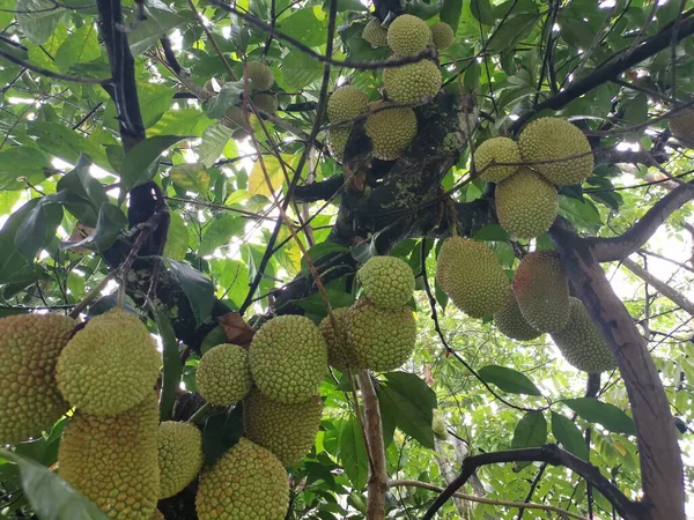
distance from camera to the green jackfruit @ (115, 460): 1386 millimeters
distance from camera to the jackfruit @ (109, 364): 1338 millimeters
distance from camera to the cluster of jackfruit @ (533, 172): 2116 millimeters
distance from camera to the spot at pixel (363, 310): 1665 millimeters
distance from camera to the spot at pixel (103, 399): 1331 millimeters
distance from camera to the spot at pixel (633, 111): 2388 millimeters
